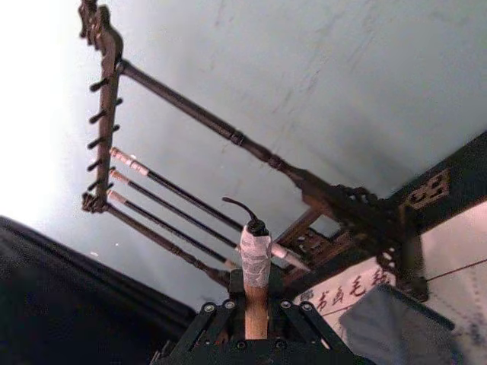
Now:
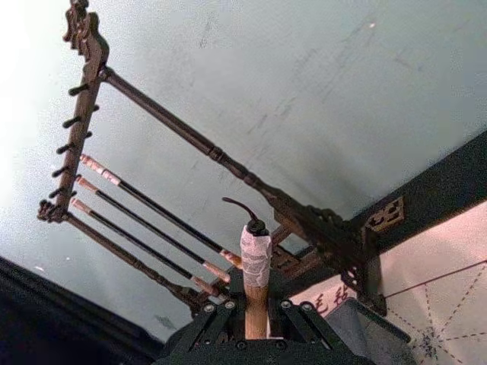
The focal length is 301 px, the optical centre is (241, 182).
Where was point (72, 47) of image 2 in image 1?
[89, 43]
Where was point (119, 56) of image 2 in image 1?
[138, 46]
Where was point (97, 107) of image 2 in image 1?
[120, 100]
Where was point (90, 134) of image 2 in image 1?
[117, 127]
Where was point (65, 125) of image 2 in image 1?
[91, 121]
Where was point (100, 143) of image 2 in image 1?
[130, 134]
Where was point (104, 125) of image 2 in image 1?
[131, 116]
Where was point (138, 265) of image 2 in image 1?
[176, 250]
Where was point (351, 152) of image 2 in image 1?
[385, 124]
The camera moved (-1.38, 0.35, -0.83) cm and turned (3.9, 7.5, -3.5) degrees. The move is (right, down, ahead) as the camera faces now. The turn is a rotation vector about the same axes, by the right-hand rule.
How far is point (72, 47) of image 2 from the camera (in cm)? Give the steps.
In image 1: (89, 43)
Lens distortion: small
Corrected for the turn = (89, 43) rotated by (-3.9, -7.5, 3.5) degrees = (50, 47)
Parallax in x = 50 - 72 = -22 px
Pixels from centre = 50 - 241 = -191 px
Depth = (focal length × move right - pixels from centre × move ahead) / parallax = (301 × (-1.38) - (-191) × (-0.83)) / (-22) = (-415.38 - 158.53) / (-22) = -573.91 / (-22) = 26.1 cm
